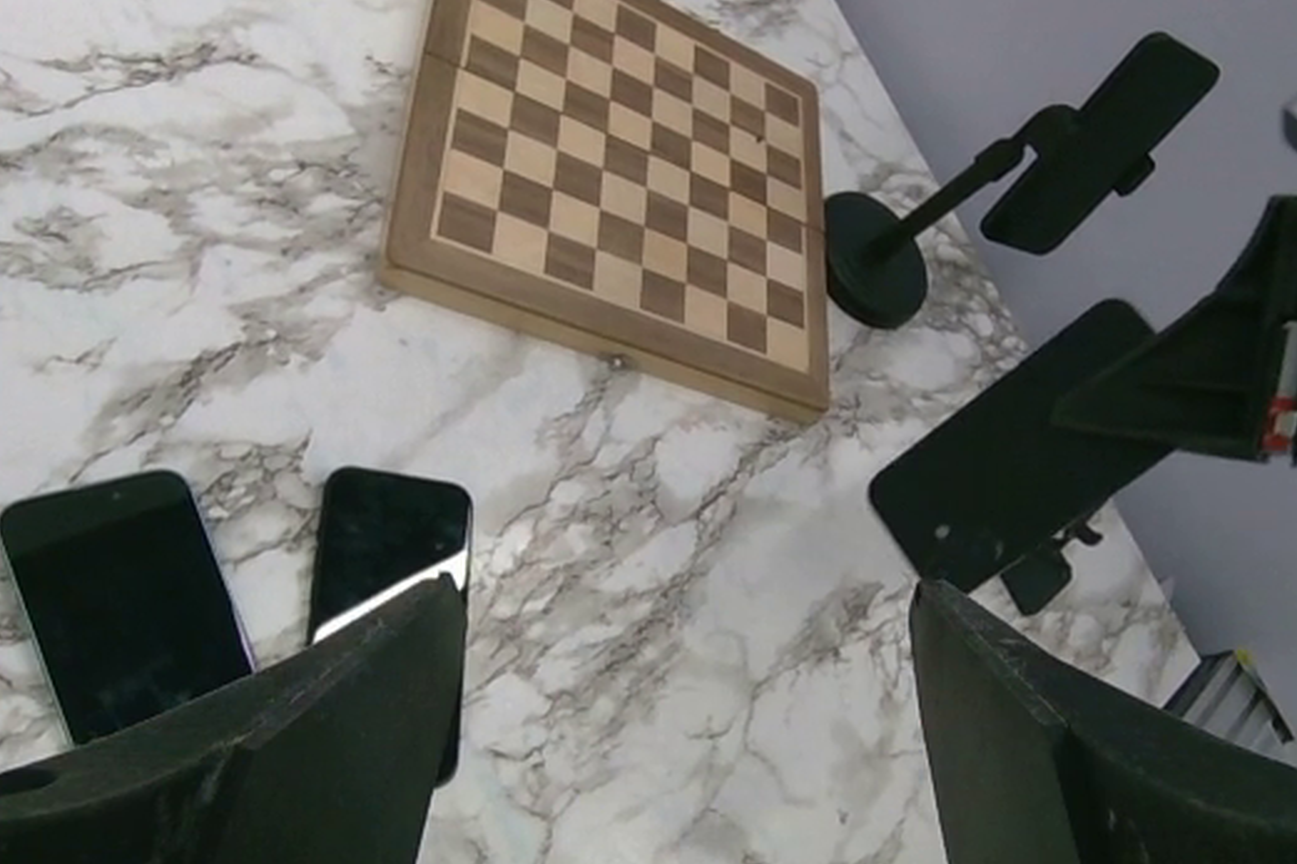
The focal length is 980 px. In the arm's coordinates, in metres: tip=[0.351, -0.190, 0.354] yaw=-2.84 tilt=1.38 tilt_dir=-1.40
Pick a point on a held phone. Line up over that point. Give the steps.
Held phone: pixel (1019, 471)
Spot straight below the gripper: (263, 834)
Gap right in the image ~ 0.243 m
Gap up in the image ~ 0.145 m
Image right, in the arm's axes = (cos(yaw), sin(yaw)) = (cos(-2.84), sin(-2.84)) = (-0.955, -0.297)
Image up, in the arm's axes = (-sin(yaw), cos(yaw)) = (0.297, -0.955)
Move = gap right * image right + gap up * image up = 0.243 * (-0.955, -0.297) + 0.145 * (0.297, -0.955) = (-0.189, -0.211) m
Target = tip + move = (0.351, -0.190) + (-0.189, -0.211) = (0.162, -0.401) m
Distance to move = sqrt((-0.189)**2 + (-0.211)**2) = 0.283 m
Lined up to begin with (within 0.02 m)? 0.283 >= 0.02, so no
